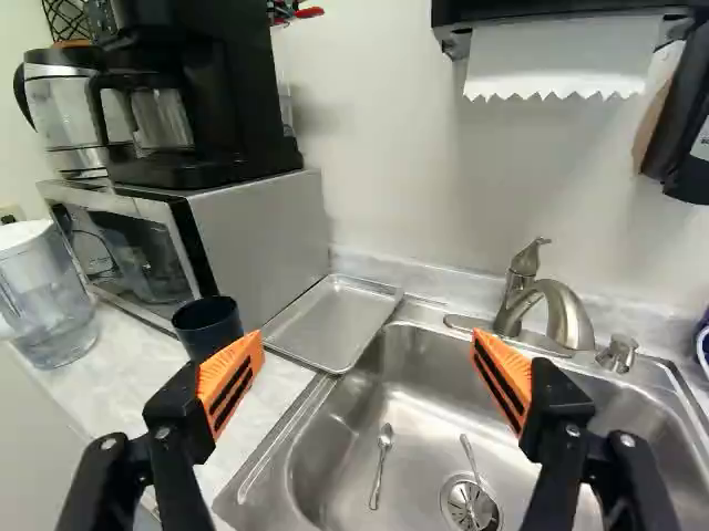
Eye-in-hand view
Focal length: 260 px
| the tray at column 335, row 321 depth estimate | 628 mm |
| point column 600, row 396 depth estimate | 479 mm |
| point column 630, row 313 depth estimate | 521 mm |
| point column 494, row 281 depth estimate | 619 mm |
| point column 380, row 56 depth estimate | 533 mm |
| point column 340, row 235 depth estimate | 781 mm |
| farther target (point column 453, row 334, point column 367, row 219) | Point column 367, row 219 |
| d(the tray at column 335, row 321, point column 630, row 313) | 622 mm |
